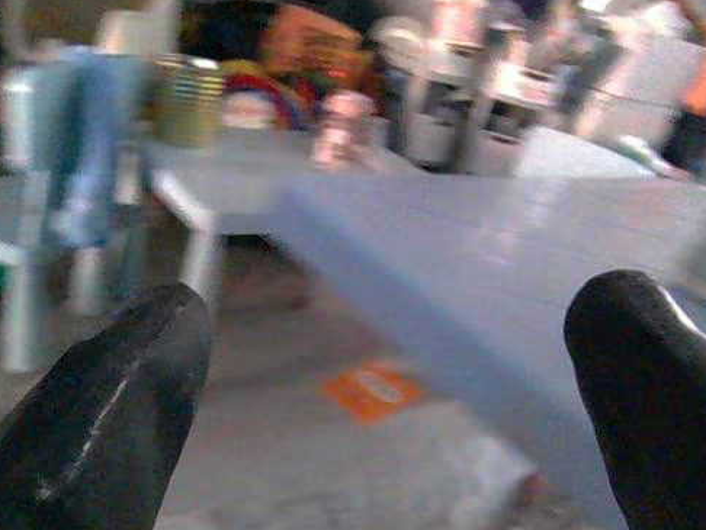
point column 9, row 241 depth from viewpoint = 106.7cm
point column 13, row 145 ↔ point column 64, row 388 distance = 102.8cm
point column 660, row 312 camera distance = 8.4cm
